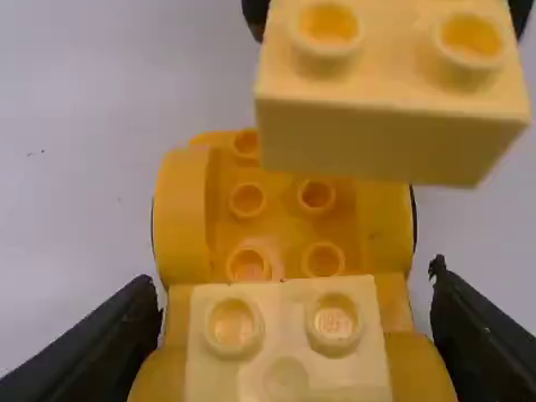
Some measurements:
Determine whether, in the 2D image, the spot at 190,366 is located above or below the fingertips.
Below
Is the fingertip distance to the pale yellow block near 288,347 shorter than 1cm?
No
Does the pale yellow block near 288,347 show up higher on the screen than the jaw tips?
No
